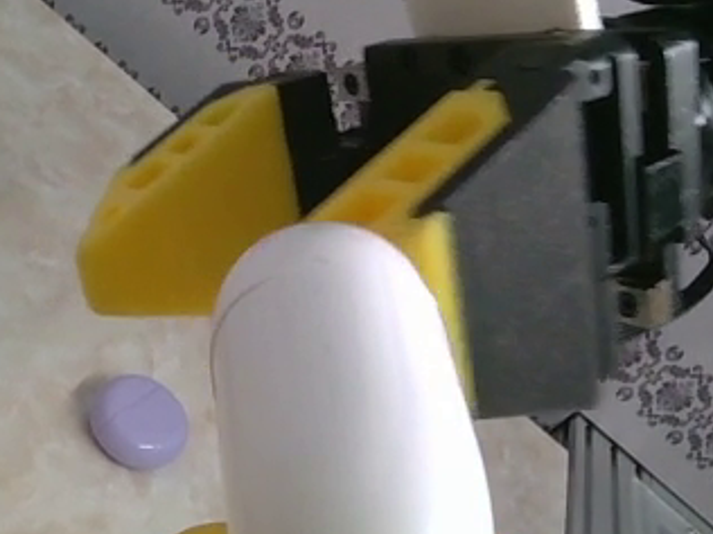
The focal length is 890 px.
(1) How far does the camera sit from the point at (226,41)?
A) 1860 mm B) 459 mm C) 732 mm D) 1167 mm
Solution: C
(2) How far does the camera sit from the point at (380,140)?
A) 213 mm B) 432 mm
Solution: A
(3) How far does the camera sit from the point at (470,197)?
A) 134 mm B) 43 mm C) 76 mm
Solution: A
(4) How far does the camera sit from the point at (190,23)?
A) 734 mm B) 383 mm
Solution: A
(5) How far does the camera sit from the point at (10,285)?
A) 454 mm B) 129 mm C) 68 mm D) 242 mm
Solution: A
